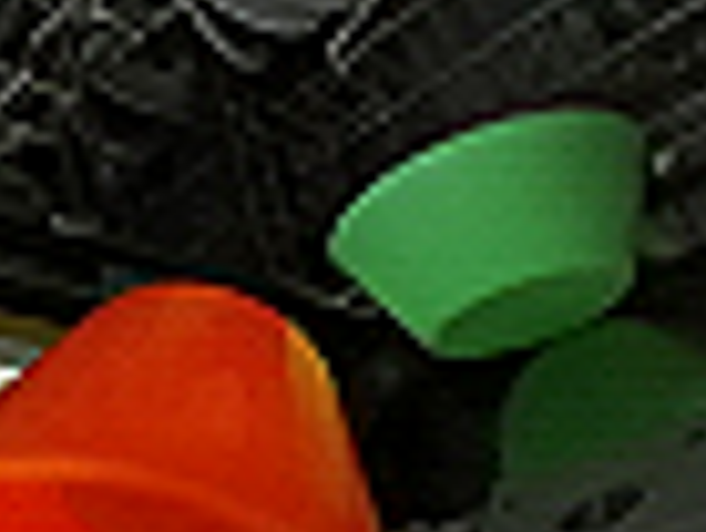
Operator: Which sits further from the lens, point (434, 260) or point (680, 127)?
Robot: Point (680, 127) is further away.
